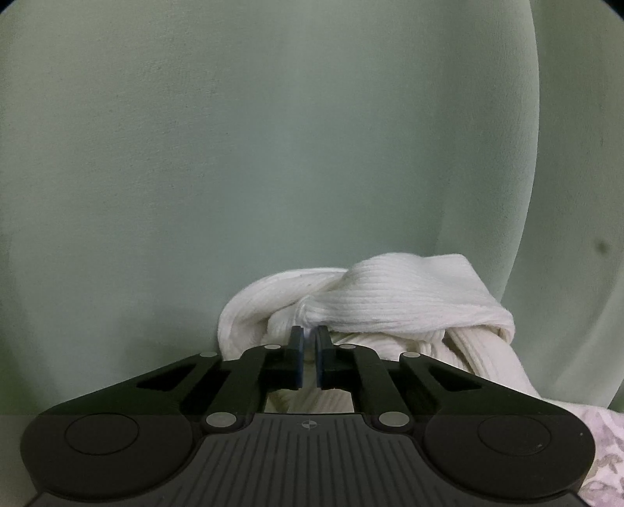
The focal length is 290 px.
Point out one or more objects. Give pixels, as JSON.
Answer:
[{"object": "white garment", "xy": [374, 300]}]

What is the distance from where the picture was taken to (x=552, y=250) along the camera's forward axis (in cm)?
18.7

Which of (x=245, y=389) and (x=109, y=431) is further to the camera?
(x=245, y=389)

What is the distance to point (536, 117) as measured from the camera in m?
0.16

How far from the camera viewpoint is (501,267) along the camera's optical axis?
8.39 inches

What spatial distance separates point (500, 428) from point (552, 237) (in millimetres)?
219

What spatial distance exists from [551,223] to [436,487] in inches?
9.44

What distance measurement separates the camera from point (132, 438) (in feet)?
0.15

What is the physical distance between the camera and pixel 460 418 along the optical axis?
52mm

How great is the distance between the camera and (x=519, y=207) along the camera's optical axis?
0.630ft

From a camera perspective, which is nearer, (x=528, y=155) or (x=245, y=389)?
(x=245, y=389)

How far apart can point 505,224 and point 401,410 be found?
0.21 m

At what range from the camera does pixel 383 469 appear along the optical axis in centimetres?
4.4

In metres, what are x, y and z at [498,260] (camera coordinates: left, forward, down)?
(-0.157, 0.212, -0.003)

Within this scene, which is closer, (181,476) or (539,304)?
(181,476)

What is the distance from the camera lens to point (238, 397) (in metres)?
0.07

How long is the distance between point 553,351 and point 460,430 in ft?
0.86

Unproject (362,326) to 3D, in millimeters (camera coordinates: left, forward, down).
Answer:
(-24, 139, 31)
